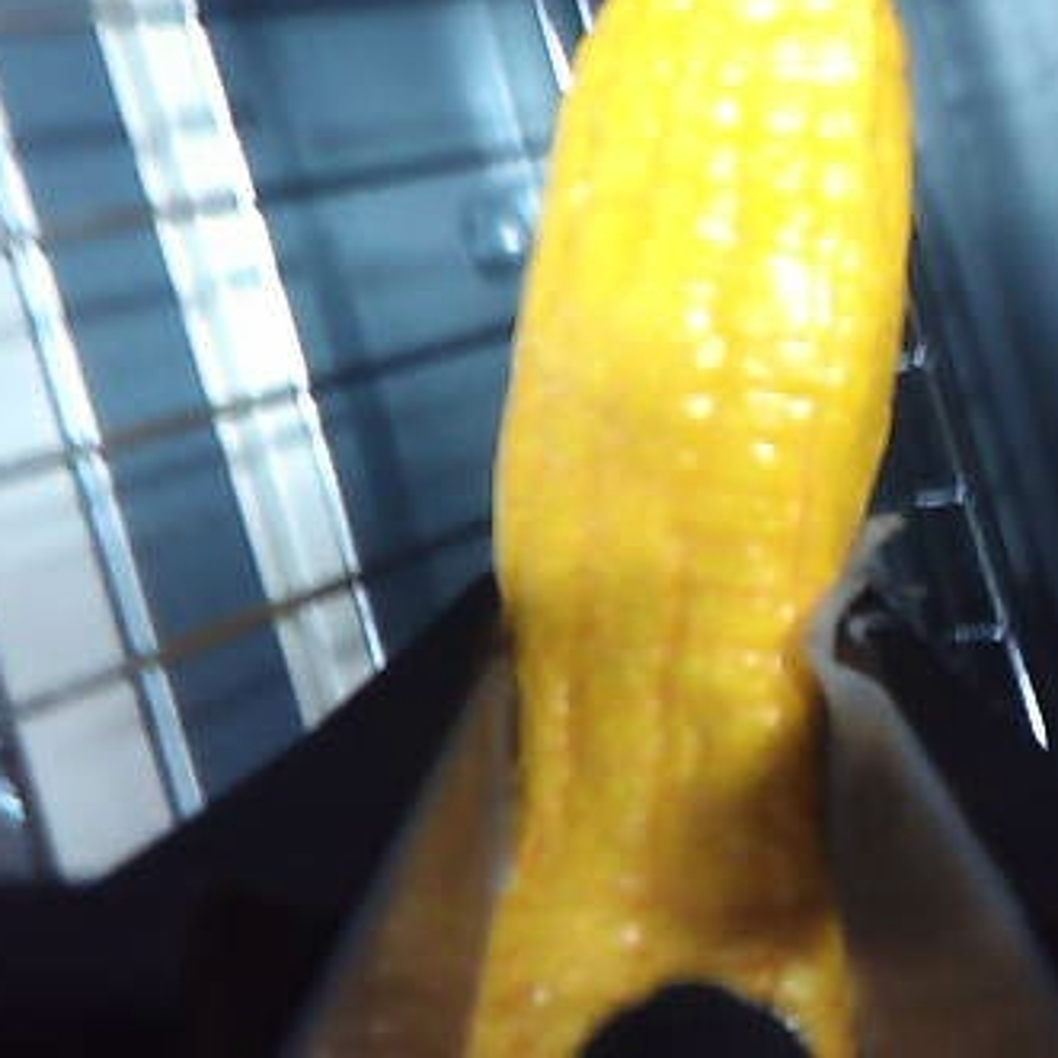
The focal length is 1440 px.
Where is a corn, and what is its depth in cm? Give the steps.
Location: (720, 263)
Endpoints: (500, 481), (864, 504)
Size in pixels = √((864 - 500)² + (504 - 481)²) = 365 px
Real size ≈ 3.1 cm
Distance = focal length · real size / size in pixels = 1440 · 3.1 / 365 = 12.2 cm
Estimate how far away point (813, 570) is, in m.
0.119
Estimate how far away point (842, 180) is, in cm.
11.9
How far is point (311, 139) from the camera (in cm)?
25.3
